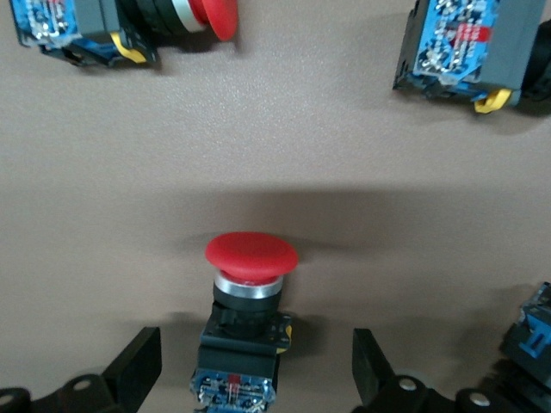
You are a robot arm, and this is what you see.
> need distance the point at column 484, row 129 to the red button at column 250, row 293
12.3 centimeters
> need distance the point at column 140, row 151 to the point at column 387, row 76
11.6 centimeters
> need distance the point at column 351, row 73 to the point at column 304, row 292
10.2 centimeters
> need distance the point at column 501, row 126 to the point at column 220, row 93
12.4 centimeters
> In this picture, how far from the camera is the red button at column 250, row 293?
13.3 centimeters
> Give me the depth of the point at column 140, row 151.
15.4 centimeters
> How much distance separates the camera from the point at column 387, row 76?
14.4 centimeters
